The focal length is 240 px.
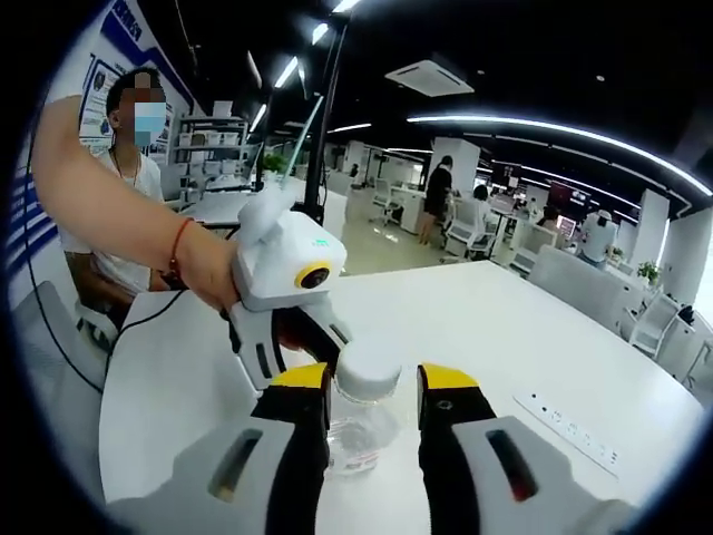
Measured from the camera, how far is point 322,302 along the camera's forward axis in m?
0.203

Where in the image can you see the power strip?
(568, 429)

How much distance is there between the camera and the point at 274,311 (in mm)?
163

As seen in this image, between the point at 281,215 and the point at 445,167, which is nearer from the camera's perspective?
the point at 281,215

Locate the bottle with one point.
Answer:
(357, 429)

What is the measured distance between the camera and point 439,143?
463.0cm

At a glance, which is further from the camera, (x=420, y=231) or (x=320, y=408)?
(x=420, y=231)

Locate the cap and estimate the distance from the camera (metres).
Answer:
[368,373], 0.097 metres

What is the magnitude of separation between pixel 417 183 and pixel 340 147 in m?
1.938

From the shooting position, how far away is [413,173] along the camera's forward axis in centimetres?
497.2

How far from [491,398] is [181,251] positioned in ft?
1.398

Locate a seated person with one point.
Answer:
[110, 260]

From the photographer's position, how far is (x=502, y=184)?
3048 millimetres

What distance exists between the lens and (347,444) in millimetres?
171

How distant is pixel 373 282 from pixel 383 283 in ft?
0.083

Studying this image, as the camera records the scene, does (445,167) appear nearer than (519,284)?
No

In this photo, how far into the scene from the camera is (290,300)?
164 mm

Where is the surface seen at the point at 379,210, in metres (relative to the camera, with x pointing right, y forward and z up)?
(0.206, 4.732, 1.017)

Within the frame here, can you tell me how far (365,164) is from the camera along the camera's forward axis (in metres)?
5.041

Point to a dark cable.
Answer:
(167,307)

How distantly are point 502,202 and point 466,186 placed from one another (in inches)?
66.94

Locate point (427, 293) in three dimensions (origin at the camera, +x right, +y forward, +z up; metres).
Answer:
(0.142, 0.561, -0.083)
